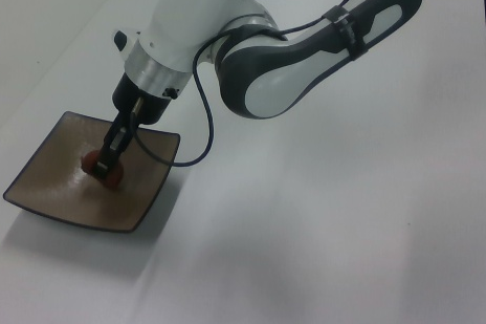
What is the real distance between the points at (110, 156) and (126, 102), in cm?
7.8
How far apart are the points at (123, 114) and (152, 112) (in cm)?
4.0
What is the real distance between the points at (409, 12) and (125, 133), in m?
0.387
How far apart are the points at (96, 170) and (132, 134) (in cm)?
8.4
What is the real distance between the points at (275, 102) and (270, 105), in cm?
0.7
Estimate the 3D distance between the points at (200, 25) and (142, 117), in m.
0.160
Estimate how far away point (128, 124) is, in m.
0.857
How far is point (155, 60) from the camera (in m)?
0.803
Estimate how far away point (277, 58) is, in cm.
72.9
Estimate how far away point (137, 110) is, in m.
0.845
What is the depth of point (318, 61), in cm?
73.7
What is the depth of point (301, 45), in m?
0.734
